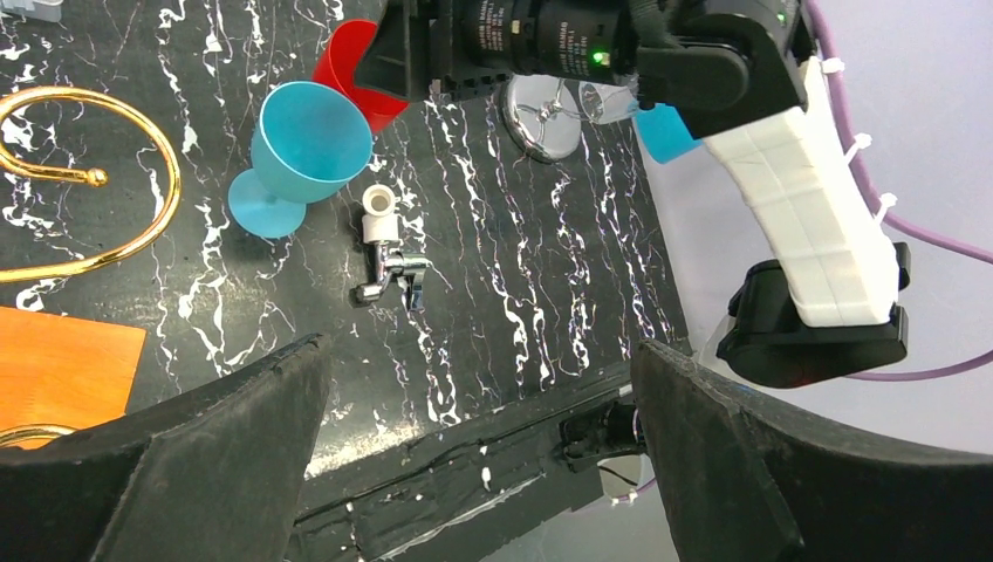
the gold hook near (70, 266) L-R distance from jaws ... 0.33 metres left
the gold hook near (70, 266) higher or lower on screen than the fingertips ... higher
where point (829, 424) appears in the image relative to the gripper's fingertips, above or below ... below
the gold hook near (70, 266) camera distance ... 0.40 metres
